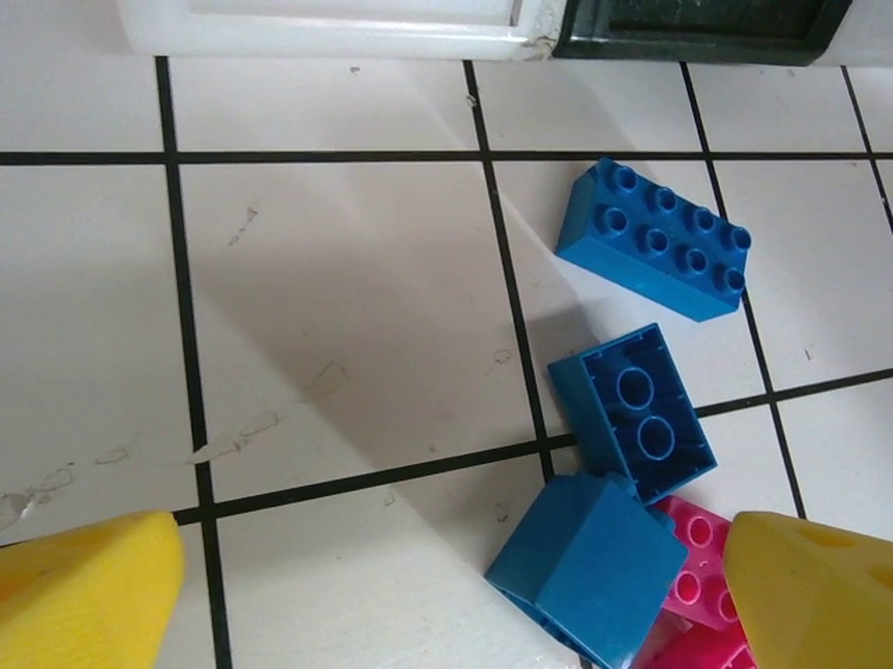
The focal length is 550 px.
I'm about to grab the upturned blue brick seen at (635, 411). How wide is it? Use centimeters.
3.6 cm
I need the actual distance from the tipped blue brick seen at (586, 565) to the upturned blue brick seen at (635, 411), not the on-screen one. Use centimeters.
5.1 cm
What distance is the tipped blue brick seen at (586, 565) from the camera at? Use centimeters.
14.0 cm
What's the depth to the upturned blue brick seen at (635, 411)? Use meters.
0.168 m
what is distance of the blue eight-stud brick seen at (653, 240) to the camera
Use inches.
7.2 in
